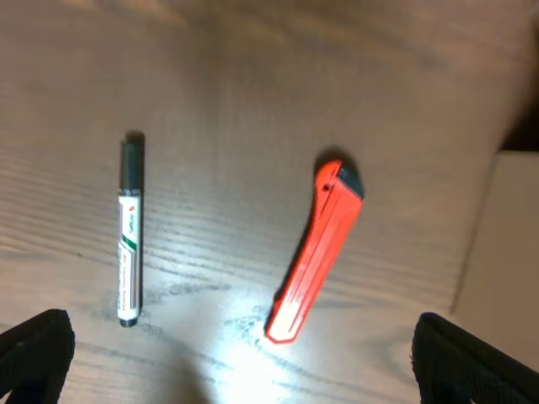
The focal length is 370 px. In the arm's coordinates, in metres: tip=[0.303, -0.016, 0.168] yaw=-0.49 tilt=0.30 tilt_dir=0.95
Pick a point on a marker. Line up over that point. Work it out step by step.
Marker: pixel (131, 146)
Going straight down, the gripper lands at: (228, 209)
Error right in the image ≈ -0.066 m
Error up in the image ≈ 0.045 m
Image right, in the arm's axes = (cos(yaw), sin(yaw)) = (cos(-0.49), sin(-0.49)) = (0.882, -0.471)
Image up, in the arm's axes = (-sin(yaw), cos(yaw)) = (0.471, 0.882)
Move = error right × image right + error up × image up = -0.066 × (0.882, -0.471) + 0.045 × (0.471, 0.882) = (-0.037, 0.071) m
Goal = tip + move = (0.303, -0.016) + (-0.037, 0.071) = (0.266, 0.055) m
Distance to move = √((-0.037)² + 0.071²) = 0.080 m
Lined up before moving (within 0.02 m)? 0.080 ≥ 0.02, so no
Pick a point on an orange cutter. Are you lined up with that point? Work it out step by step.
Orange cutter: pixel (339, 189)
Going straight down, the gripper lands at: (228, 209)
Error right in the image ≈ 0.078 m
Error up in the image ≈ 0.018 m
Image right, in the arm's axes = (cos(yaw), sin(yaw)) = (cos(-0.49), sin(-0.49)) = (0.882, -0.471)
Image up, in the arm's axes = (-sin(yaw), cos(yaw)) = (0.471, 0.882)
Move = error right × image right + error up × image up = 0.078 × (0.882, -0.471) + 0.018 × (0.471, 0.882) = (0.077, -0.021) m
Goal = tip + move = (0.303, -0.016) + (0.077, -0.021) = (0.380, -0.037) m
Distance to move = √(0.077² + (-0.021)²) = 0.080 m
Lined up (within 0.02 m)? 0.080 ≥ 0.02, so no
